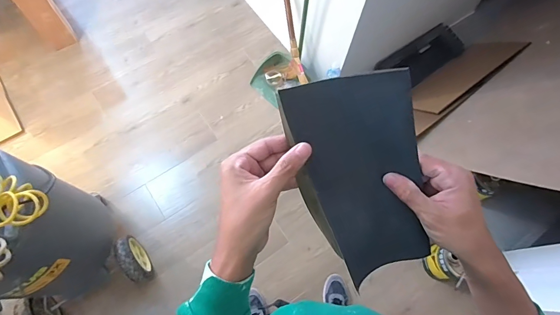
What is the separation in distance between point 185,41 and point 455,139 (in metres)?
1.453

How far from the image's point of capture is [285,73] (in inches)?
68.74

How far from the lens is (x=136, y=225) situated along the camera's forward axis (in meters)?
1.499

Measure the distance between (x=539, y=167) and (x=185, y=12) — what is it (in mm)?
1850

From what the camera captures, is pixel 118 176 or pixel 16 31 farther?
pixel 16 31

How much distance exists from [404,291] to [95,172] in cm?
147.0

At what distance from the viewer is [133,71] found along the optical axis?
5.836 ft

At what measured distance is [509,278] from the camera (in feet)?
1.172

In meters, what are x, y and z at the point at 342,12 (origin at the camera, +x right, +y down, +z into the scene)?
(0.237, -0.551, 1.274)

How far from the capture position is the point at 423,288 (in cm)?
141.1

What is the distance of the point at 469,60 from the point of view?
173.2 cm

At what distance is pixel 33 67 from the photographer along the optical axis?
180.5 cm

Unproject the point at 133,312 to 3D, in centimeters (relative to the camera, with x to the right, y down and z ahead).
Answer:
(-61.1, 64.4, 139.2)

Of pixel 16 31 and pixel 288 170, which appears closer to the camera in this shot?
pixel 288 170

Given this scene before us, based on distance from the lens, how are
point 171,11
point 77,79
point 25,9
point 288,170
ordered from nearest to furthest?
point 288,170, point 25,9, point 77,79, point 171,11

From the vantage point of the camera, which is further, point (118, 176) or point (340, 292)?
point (118, 176)

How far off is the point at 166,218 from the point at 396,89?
4.637ft

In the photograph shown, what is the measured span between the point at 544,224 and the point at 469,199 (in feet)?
4.366

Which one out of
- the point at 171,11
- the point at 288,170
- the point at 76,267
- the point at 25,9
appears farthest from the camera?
the point at 171,11

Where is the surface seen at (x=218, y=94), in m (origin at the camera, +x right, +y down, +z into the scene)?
(-0.316, -0.323, 1.709)

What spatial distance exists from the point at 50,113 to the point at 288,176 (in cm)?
176.1

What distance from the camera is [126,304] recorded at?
4.545 feet

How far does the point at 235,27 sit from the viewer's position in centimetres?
188.5
